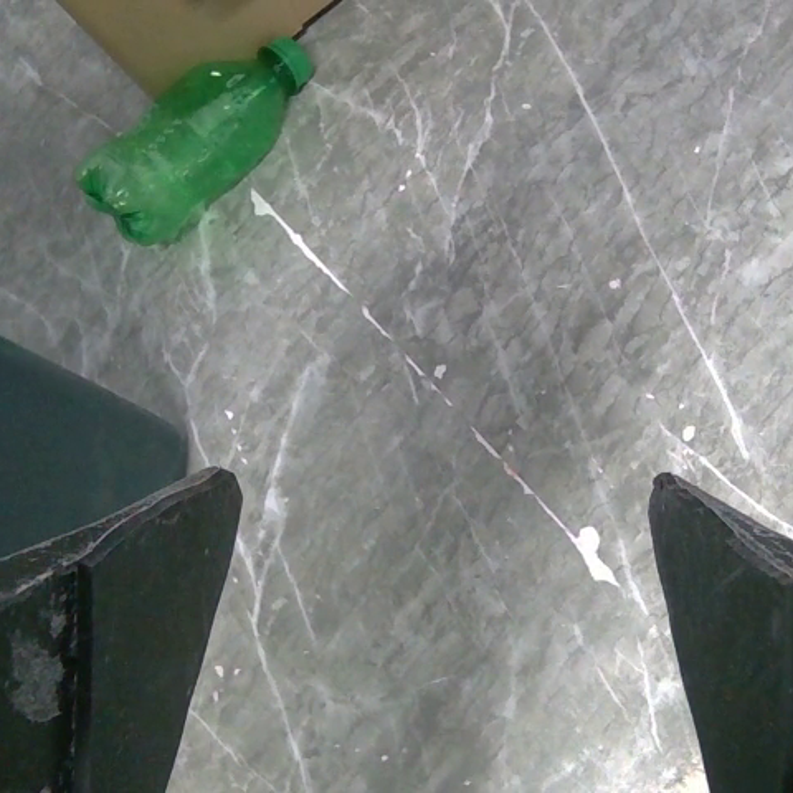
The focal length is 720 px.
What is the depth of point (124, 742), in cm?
10.1
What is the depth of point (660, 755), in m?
0.351
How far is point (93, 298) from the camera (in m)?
0.454
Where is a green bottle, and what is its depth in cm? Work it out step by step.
Pixel: (172, 164)
Endpoints: (112, 215), (303, 52)
Span in pixels = sqrt((303 - 112)^2 + (215 - 52)^2) = 251 px
Real span: about 15.7 cm
Depth = focal length * real span / span in pixels = 720 * 15.7 / 251 = 45.0 cm
